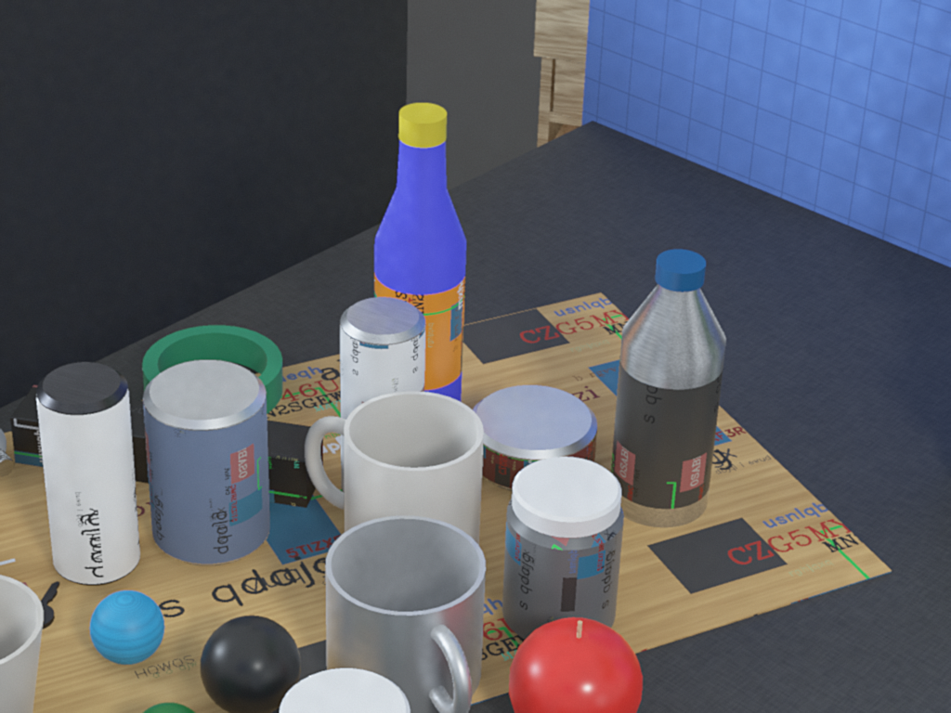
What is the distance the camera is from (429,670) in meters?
1.141

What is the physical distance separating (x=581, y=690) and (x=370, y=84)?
3.200ft

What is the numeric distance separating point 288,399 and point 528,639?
0.358 metres

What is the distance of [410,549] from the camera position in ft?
3.941

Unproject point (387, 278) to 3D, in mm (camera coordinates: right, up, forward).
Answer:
(-57, 51, 1336)

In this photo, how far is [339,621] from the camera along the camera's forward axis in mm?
1141

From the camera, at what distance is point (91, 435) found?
118.9 centimetres

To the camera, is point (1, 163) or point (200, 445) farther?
point (1, 163)

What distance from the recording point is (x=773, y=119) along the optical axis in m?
1.684

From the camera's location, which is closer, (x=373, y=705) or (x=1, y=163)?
(x=373, y=705)

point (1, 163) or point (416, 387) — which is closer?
point (416, 387)

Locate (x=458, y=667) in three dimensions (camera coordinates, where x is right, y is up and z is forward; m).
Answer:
(-0.009, -0.168, 1.106)

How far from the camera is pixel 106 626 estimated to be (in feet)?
3.836

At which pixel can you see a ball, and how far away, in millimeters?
(250,665), 1125 millimeters

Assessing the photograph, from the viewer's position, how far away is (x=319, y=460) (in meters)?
1.289

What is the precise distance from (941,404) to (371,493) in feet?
1.509

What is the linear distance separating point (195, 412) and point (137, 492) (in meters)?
0.138

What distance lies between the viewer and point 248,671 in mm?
1125
